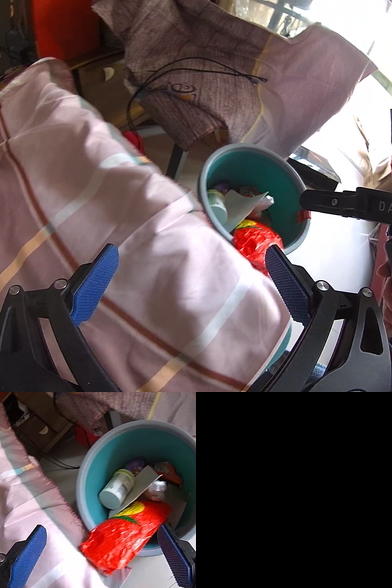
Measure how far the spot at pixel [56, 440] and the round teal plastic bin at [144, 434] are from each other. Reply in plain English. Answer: Straight-line distance, the spot at pixel [56, 440] to the round teal plastic bin at [144, 434]: 56.6 centimeters.
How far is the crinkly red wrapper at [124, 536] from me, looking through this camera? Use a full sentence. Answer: Relative to the camera, the crinkly red wrapper at [124, 536] sits at a depth of 21.1 centimeters.
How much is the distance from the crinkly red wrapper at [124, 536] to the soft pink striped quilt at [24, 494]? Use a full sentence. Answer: The estimated distance from the soft pink striped quilt at [24, 494] to the crinkly red wrapper at [124, 536] is 16.4 centimeters.
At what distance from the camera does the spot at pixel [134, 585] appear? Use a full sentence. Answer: The estimated depth of the spot at pixel [134, 585] from the camera is 56.4 centimeters.
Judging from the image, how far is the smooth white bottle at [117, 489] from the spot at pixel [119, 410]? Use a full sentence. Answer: Between the smooth white bottle at [117, 489] and the spot at pixel [119, 410], the distance is 15.8 centimeters.
